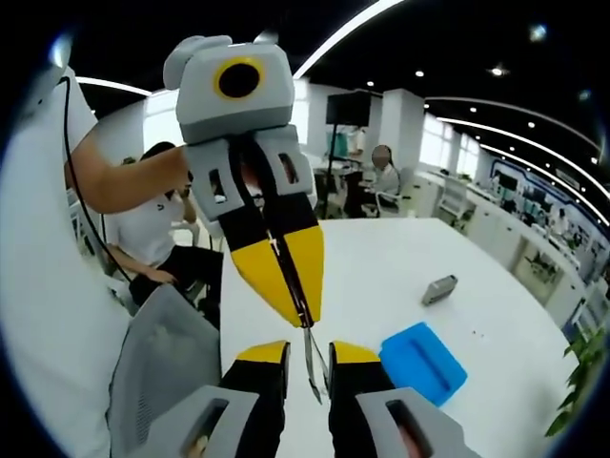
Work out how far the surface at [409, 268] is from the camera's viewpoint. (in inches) 23.6 inches
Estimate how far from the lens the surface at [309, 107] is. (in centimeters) 384.1 centimeters
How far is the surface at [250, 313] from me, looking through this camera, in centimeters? 41.7 centimeters
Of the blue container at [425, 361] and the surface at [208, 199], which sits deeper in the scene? the blue container at [425, 361]
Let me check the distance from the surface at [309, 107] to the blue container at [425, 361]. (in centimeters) 489.7 centimeters
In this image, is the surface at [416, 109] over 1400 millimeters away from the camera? yes
